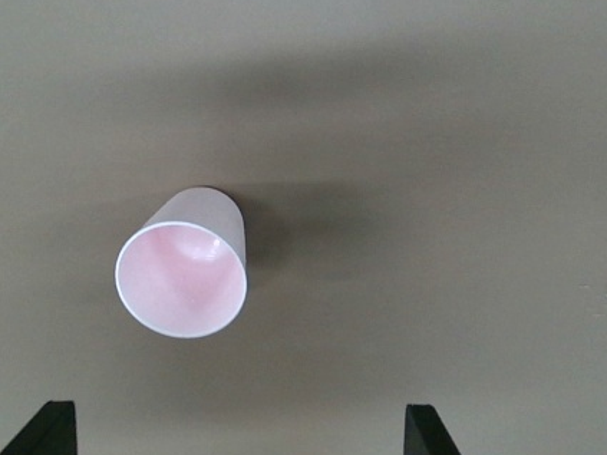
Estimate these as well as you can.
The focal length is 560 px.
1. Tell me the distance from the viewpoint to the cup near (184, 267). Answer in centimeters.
38.1 centimeters.
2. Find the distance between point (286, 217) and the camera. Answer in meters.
0.390 meters.
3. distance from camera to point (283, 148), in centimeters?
36.8 centimeters.
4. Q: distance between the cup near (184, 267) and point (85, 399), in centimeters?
17.1 centimeters.
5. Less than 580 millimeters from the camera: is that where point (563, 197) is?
Yes.
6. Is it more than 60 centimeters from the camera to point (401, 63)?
No.
